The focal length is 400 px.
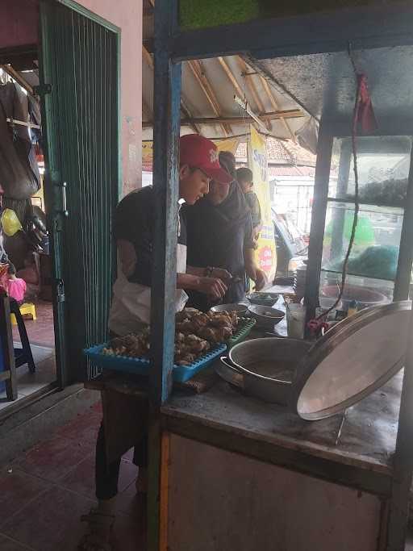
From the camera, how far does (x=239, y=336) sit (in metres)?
1.84

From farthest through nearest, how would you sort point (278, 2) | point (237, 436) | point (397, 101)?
point (397, 101) → point (237, 436) → point (278, 2)

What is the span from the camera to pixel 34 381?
341cm

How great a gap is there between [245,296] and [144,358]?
171cm

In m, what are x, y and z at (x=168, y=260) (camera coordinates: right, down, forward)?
(-0.12, -0.05, 1.28)

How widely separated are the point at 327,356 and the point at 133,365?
72 centimetres

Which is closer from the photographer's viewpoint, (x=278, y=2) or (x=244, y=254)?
(x=278, y=2)

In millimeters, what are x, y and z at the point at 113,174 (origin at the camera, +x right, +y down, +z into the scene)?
(-803, -869, 3473)

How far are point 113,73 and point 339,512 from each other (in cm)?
342

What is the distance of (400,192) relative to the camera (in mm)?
2117

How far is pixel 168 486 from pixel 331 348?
772 millimetres

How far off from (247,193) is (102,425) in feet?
13.1

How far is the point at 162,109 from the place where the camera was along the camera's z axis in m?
1.19

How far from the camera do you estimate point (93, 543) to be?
1.99 m

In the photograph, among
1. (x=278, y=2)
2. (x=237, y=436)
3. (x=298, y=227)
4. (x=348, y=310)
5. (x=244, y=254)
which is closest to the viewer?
(x=278, y=2)

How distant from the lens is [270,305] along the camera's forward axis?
269 cm

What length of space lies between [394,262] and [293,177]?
11662 millimetres

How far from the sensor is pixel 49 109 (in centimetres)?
301

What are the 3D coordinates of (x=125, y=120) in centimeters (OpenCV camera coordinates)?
(-71, -136, 354)

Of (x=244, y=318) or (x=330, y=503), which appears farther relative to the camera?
(x=244, y=318)

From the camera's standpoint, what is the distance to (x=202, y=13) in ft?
3.65

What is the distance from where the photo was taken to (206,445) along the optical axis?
131 centimetres

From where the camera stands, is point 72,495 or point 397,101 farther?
point 72,495
